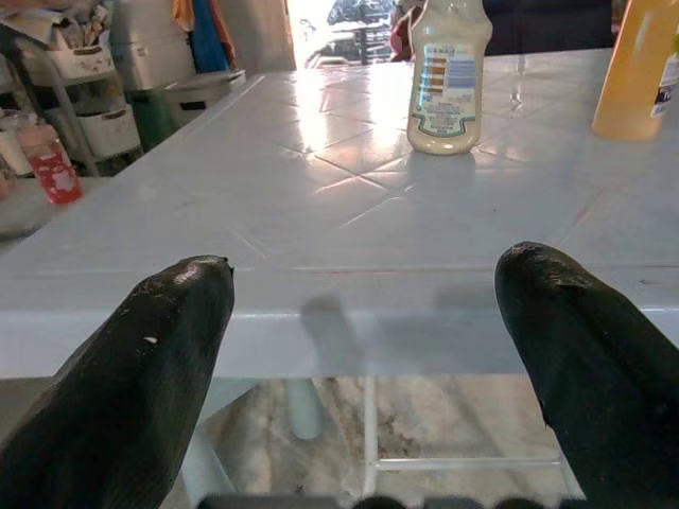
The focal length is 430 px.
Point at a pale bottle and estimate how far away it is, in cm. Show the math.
Location: (448, 76)
Opposite edges: (413, 76), (482, 77)
Span in the image = sqrt((482 - 413)^2 + (77 - 76)^2) = 69 px
Actual span: about 5.2 cm
Distance = focal length * actual span / span in the image = 430 * 5.2 / 69 = 32.4 cm
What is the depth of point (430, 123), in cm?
34.3
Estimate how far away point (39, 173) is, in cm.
98.4
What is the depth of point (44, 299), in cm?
21.0
